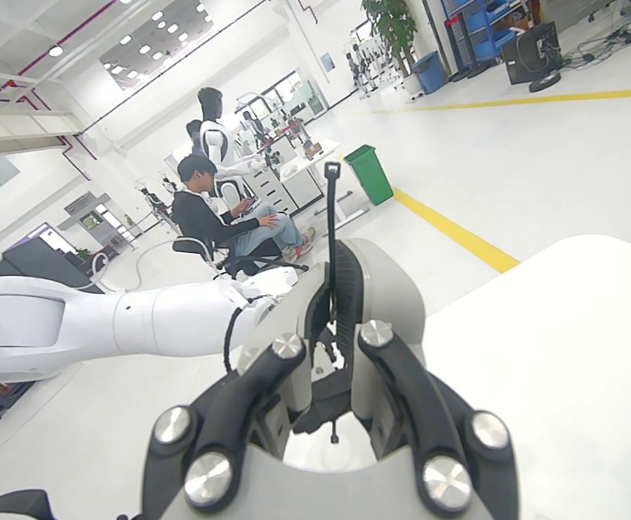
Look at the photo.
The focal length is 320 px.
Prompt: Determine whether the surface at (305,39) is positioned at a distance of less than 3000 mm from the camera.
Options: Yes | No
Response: No

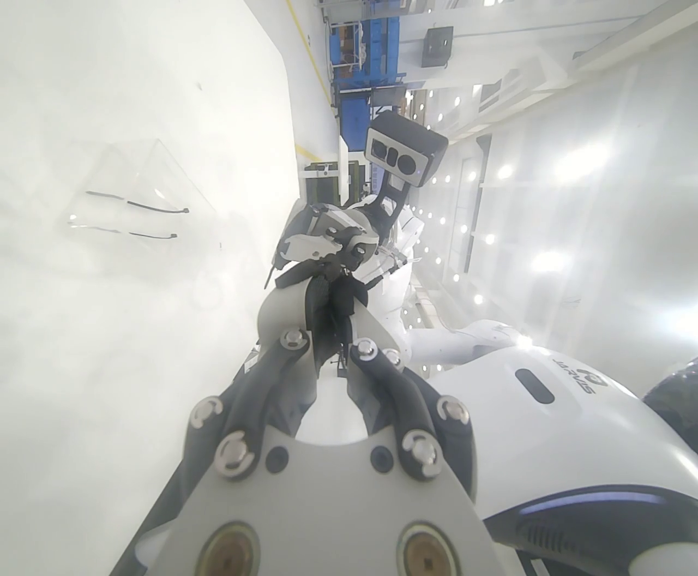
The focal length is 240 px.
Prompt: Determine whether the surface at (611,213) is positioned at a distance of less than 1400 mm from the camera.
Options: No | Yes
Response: No

